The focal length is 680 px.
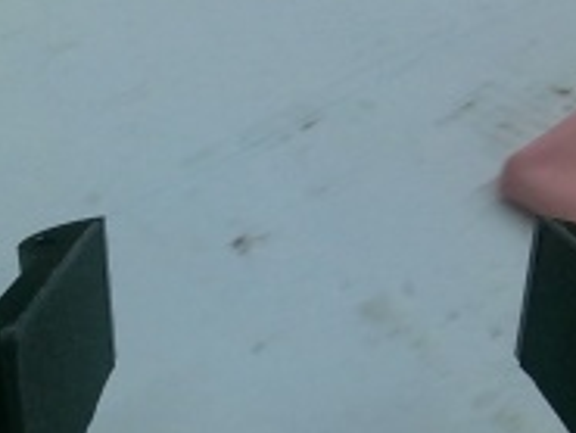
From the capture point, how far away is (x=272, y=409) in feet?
0.61

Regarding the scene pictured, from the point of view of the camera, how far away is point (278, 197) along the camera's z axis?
254 mm

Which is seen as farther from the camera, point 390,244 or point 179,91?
point 179,91

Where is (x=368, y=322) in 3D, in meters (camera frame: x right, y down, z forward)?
(0.025, 0.034, 0.214)

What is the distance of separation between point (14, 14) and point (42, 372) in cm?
31.0

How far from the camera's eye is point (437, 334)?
0.21 m

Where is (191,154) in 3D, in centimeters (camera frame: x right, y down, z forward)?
(-3.9, -2.4, 27.0)

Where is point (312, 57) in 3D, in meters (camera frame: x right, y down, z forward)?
(0.011, -0.076, 0.332)

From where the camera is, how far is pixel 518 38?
0.36 meters

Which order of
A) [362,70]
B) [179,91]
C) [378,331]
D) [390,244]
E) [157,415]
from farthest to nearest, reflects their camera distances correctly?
[362,70]
[179,91]
[390,244]
[378,331]
[157,415]

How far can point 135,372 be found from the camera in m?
0.19

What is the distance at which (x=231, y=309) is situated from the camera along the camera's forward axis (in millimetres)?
213

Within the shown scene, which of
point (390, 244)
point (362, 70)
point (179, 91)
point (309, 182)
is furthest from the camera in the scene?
point (362, 70)

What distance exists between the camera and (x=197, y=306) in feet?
0.70

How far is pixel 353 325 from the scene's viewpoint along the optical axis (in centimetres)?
21.2

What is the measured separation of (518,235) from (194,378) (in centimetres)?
13.1

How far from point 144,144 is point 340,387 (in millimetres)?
132

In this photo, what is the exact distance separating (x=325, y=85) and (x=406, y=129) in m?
0.05

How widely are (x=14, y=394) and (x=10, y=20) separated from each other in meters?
0.31

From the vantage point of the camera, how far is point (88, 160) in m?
0.26

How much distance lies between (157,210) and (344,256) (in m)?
0.07

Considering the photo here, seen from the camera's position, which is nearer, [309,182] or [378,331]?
[378,331]

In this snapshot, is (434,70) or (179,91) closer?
(179,91)
